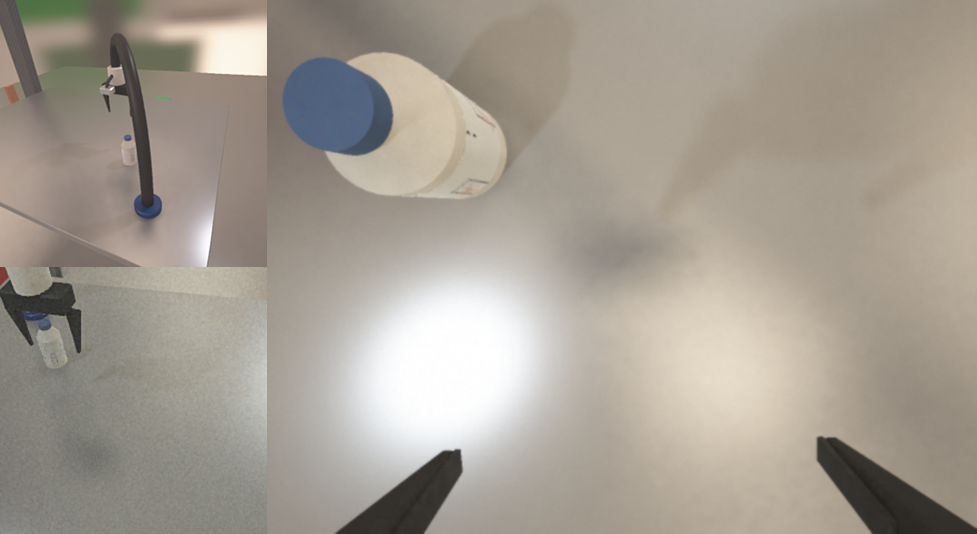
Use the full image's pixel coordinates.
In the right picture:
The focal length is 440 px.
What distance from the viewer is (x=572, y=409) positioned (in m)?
0.293

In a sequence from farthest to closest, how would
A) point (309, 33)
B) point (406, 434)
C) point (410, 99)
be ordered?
point (406, 434)
point (309, 33)
point (410, 99)

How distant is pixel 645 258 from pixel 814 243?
0.354 ft

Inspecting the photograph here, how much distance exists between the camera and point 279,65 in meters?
0.260

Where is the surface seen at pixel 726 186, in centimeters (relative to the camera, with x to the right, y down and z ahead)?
(6.5, -5.0, 27.4)

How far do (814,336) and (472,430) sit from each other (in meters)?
0.236

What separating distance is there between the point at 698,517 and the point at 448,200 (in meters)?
0.270

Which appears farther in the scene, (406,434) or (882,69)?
(406,434)

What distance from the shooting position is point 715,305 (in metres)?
0.284

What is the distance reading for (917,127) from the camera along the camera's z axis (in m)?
0.270

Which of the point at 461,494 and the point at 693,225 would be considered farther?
the point at 461,494

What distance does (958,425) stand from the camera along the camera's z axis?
298 mm

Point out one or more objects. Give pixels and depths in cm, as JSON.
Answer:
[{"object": "bottle", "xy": [395, 127], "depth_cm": 16.2}]

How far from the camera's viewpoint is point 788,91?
0.873 feet

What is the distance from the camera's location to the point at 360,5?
256mm

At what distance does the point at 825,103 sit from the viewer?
267mm

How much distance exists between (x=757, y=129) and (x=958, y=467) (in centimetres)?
26.9

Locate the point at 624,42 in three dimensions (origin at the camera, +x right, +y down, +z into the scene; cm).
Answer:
(0.2, -13.4, 26.1)
